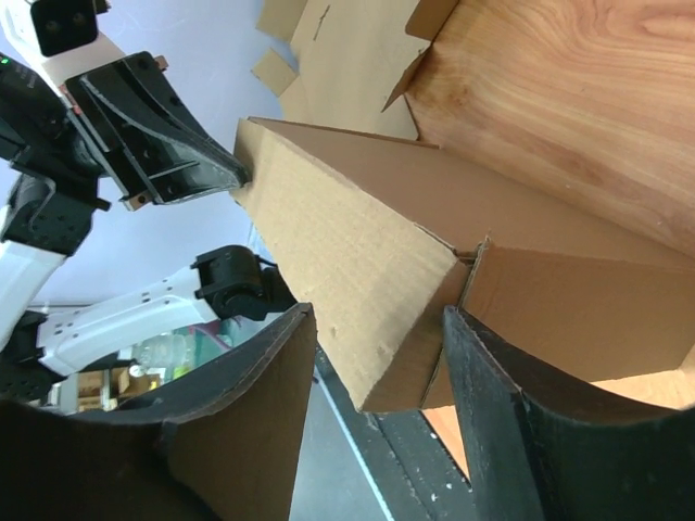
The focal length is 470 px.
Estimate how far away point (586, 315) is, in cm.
18.6
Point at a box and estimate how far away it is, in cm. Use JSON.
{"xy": [404, 233], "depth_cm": 16.5}
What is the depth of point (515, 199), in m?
0.26
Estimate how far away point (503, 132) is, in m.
0.37
